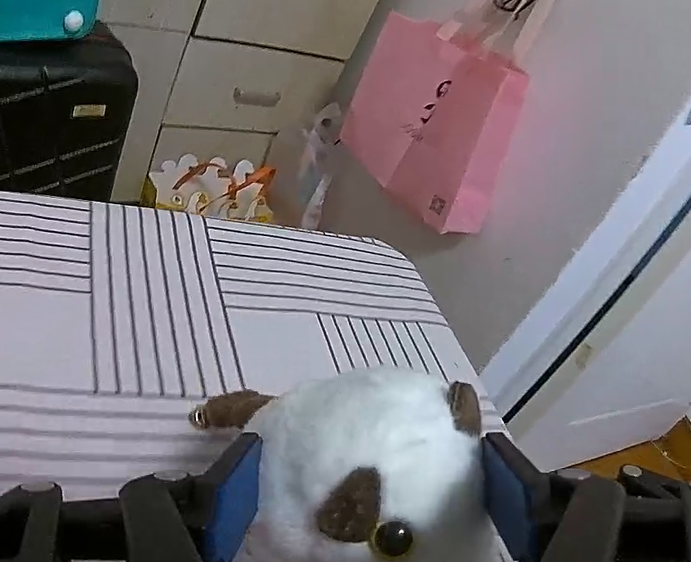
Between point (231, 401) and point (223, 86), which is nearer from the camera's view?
point (231, 401)

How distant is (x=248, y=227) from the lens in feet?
1.209

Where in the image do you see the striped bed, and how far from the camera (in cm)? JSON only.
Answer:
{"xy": [34, 334], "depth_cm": 24.2}

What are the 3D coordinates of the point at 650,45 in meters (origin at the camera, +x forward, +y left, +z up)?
(0.654, -0.376, 0.299)

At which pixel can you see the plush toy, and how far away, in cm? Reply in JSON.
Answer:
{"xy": [362, 458], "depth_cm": 13.4}

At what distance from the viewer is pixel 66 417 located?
221mm

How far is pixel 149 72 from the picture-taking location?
0.967 meters

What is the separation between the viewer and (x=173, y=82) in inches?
39.61

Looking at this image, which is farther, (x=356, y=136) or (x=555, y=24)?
(x=356, y=136)

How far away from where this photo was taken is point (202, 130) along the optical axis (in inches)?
43.94

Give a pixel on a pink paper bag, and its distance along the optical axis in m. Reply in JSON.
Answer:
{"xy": [436, 130], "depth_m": 0.865}

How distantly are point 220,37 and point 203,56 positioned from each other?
0.046 m

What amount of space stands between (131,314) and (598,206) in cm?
62.5

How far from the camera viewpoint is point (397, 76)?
36.32 inches

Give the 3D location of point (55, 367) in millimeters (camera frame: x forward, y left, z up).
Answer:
(236, 123, -35)

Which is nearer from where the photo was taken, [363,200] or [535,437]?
[535,437]

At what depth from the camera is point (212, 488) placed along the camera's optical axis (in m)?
0.105

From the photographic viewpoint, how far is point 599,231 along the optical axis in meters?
0.737

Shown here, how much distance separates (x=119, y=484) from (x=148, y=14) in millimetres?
877

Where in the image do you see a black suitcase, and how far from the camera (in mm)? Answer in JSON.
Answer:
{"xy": [11, 122], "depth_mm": 665}

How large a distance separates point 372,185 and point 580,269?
0.418 metres
